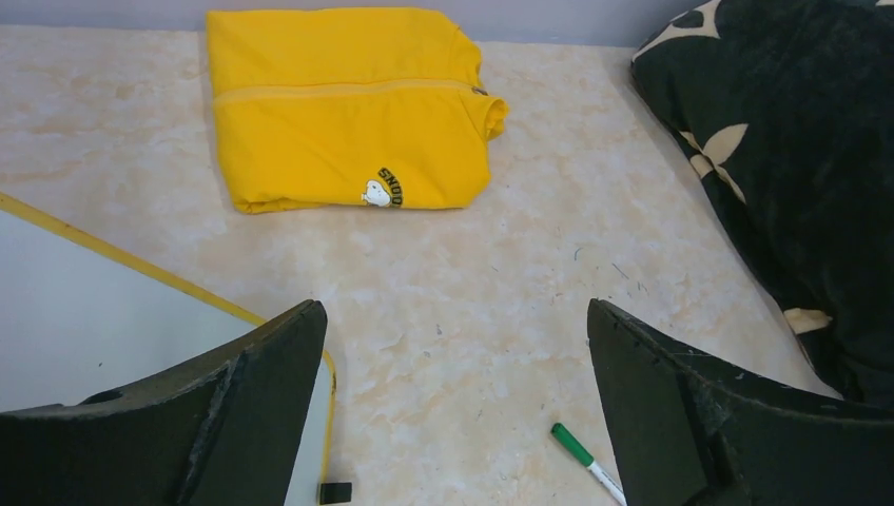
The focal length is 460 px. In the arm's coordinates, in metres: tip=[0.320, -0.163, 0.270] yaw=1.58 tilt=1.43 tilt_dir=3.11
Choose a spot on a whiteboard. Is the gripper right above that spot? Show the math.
Whiteboard: at (100, 326)
Where the gripper would land: (373, 441)
Offset right in the picture ≈ -0.135 m
Offset up in the picture ≈ 0.012 m
Picture right, in the arm's axes = (cos(yaw), sin(yaw)) = (cos(1.58), sin(1.58)) = (-0.009, 1.000)
Picture up, in the arm's axes = (-sin(yaw), cos(yaw)) = (-1.000, -0.009)
Move = offset right × picture right + offset up × picture up = -0.135 × (-0.009, 1.000) + 0.012 × (-1.000, -0.009) = (-0.011, -0.135) m
Target = tip + move = (0.320, -0.163) + (-0.011, -0.135) = (0.309, -0.298) m
Distance to move = √((-0.011)² + (-0.135)²) = 0.135 m
Lined up (within 0.02 m)? 0.135 ≥ 0.02, so no
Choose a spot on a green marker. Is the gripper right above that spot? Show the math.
Green marker: at (560, 432)
Where the gripper would land: (373, 441)
Offset right in the picture ≈ 0.160 m
Offset up in the picture ≈ 0.013 m
Picture right, in the arm's axes = (cos(yaw), sin(yaw)) = (cos(1.58), sin(1.58)) = (-0.009, 1.000)
Picture up, in the arm's axes = (-sin(yaw), cos(yaw)) = (-1.000, -0.009)
Move = offset right × picture right + offset up × picture up = 0.160 × (-0.009, 1.000) + 0.013 × (-1.000, -0.009) = (-0.014, 0.160) m
Target = tip + move = (0.320, -0.163) + (-0.014, 0.160) = (0.306, -0.003) m
Distance to move = √((-0.014)² + 0.160²) = 0.161 m
Lined up (within 0.02 m)? 0.161 ≥ 0.02, so no
